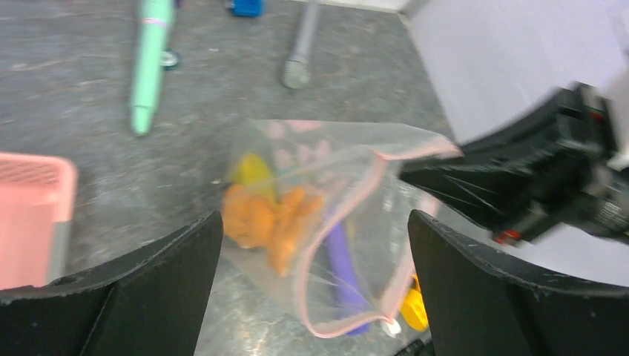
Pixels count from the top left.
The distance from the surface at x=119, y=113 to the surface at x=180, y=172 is 11.4 centimeters.
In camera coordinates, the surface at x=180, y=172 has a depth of 45.2 centimeters.
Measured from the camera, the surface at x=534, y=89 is 67.4 centimeters away.
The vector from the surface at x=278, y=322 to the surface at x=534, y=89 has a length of 68.4 centimeters.
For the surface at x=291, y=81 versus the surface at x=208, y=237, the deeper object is the surface at x=291, y=81.
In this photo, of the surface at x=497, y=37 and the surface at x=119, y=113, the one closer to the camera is the surface at x=119, y=113.
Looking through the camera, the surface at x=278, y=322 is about 45.5 centimeters away.
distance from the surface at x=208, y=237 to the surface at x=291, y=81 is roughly 48.0 centimeters
